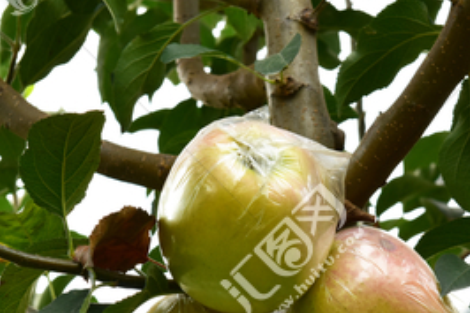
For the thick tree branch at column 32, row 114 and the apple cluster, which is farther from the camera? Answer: thick tree branch
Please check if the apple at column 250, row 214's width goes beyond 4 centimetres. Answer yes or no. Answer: Yes
